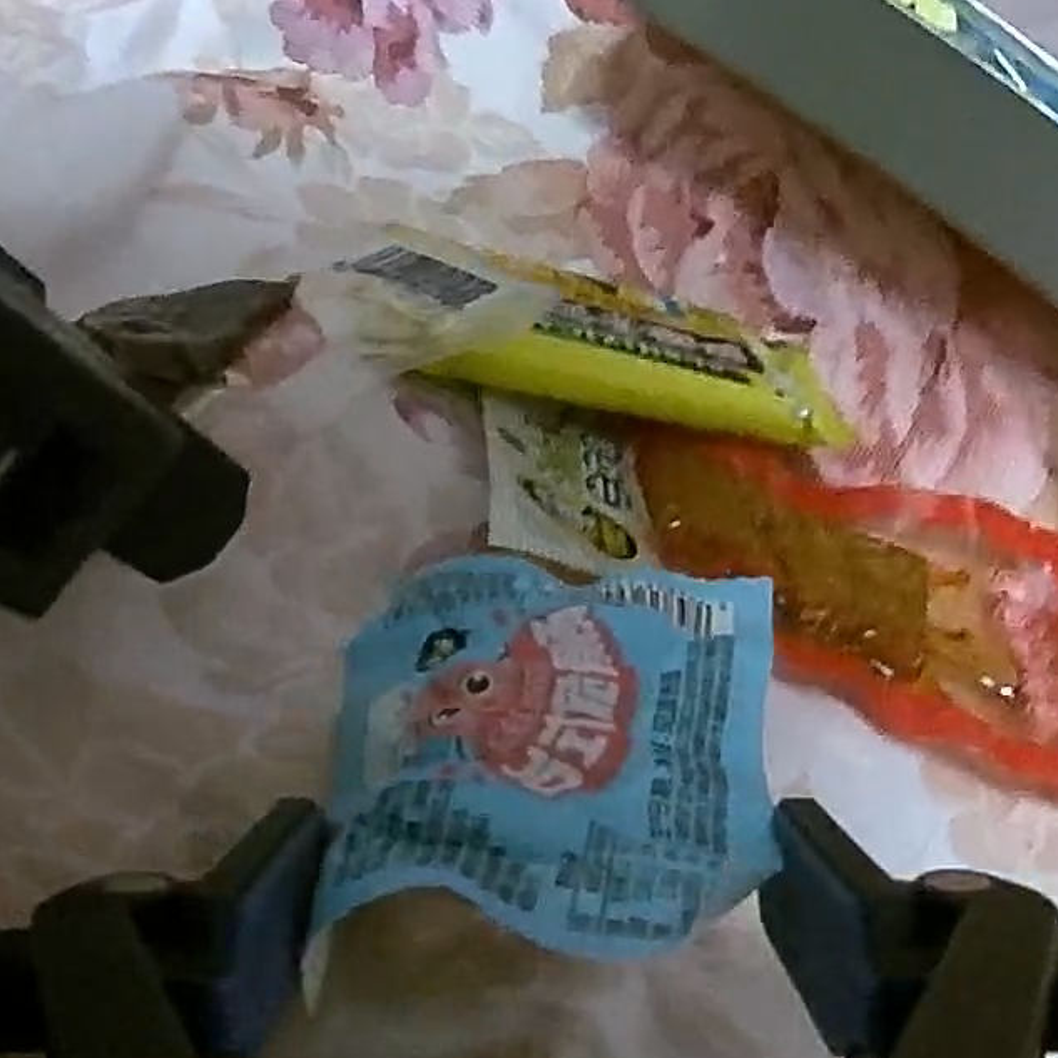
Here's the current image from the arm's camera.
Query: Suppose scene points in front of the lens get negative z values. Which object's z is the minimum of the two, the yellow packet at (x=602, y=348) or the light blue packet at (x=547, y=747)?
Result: the yellow packet
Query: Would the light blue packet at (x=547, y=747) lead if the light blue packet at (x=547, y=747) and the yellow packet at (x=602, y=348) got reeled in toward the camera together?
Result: yes
